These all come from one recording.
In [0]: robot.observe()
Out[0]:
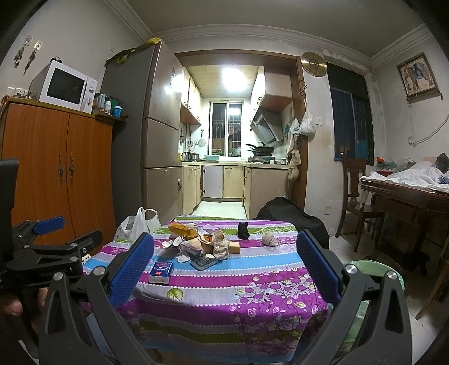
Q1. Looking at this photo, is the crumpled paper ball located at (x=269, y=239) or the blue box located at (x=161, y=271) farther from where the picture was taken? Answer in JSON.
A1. {"value": "crumpled paper ball"}

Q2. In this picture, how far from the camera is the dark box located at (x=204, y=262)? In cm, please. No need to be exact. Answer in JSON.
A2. {"value_cm": 44}

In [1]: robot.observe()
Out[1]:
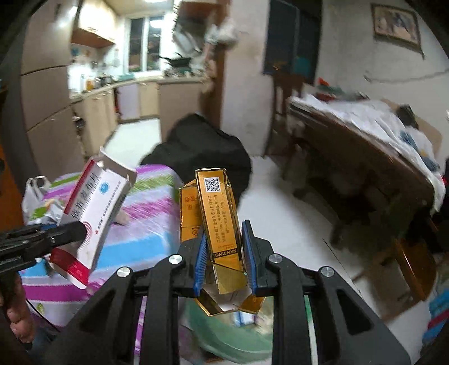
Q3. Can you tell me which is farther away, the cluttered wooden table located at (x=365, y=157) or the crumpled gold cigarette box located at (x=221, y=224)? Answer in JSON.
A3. {"value": "cluttered wooden table"}

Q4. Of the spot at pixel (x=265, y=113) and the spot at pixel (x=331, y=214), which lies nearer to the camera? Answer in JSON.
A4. {"value": "spot at pixel (x=331, y=214)"}

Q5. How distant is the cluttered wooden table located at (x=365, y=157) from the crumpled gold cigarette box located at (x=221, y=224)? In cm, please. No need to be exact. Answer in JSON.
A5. {"value_cm": 62}

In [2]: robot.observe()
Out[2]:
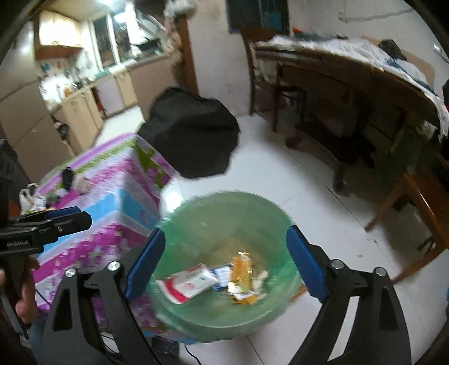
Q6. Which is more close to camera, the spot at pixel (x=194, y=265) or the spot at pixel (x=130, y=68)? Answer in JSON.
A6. {"value": "spot at pixel (x=194, y=265)"}

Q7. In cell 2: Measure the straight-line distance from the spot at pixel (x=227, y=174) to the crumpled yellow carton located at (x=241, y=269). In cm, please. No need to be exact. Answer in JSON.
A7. {"value_cm": 80}

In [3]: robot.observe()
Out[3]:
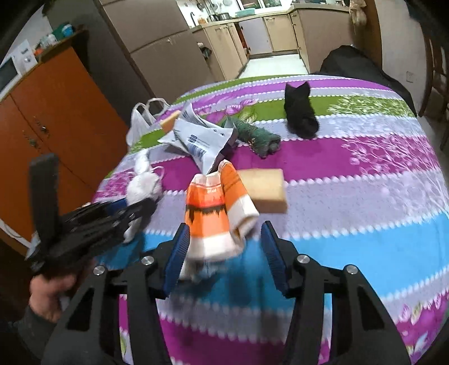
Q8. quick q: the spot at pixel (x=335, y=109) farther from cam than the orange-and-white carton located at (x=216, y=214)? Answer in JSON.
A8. {"value": true}

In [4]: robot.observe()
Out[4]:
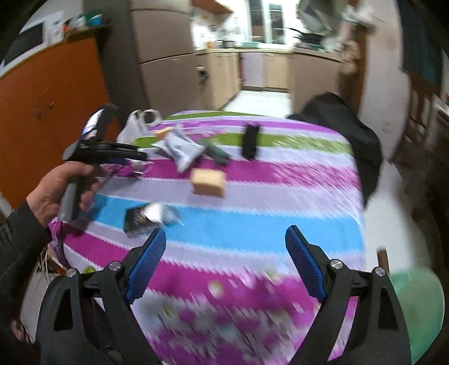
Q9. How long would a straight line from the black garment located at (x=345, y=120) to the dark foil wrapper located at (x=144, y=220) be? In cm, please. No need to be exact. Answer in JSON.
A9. {"value_cm": 130}

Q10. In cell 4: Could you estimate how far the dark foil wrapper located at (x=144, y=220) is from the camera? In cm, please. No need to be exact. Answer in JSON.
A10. {"value_cm": 23}

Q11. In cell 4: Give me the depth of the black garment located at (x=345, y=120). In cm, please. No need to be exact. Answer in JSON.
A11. {"value_cm": 94}

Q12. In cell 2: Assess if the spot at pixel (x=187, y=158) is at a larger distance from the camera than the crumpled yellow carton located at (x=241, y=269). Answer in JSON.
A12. {"value": true}

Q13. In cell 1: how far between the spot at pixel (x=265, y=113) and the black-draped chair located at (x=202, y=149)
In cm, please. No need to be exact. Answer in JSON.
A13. {"value_cm": 81}

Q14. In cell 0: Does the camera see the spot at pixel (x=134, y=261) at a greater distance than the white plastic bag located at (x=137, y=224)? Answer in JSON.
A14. {"value": false}

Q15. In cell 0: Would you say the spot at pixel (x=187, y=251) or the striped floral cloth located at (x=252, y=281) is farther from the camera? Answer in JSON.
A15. {"value": "spot at pixel (x=187, y=251)"}

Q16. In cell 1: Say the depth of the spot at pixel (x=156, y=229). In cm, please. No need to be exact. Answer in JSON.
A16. {"value_cm": 38}

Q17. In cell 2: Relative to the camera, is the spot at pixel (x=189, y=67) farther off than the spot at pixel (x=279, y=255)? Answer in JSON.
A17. {"value": true}

